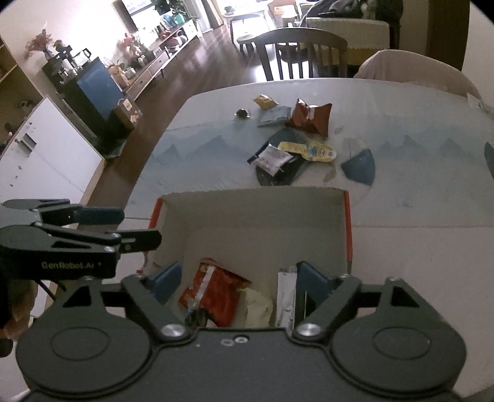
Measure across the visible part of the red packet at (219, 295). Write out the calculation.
True size ≈ 7.7 cm
Endpoints: (193, 280), (237, 306)
Apparent size = √((237 − 193)² + (306 − 280)²) = 51 px
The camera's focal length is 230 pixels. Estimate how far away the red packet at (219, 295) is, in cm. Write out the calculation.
Depth = focal length × true size / apparent size = 230 × 7.7 / 51 = 34.7 cm
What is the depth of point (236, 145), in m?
0.512
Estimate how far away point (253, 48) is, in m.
2.544
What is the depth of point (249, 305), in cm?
31.6
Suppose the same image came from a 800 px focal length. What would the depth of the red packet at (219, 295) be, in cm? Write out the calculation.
Depth = focal length × true size / apparent size = 800 × 7.7 / 51 = 120.8 cm
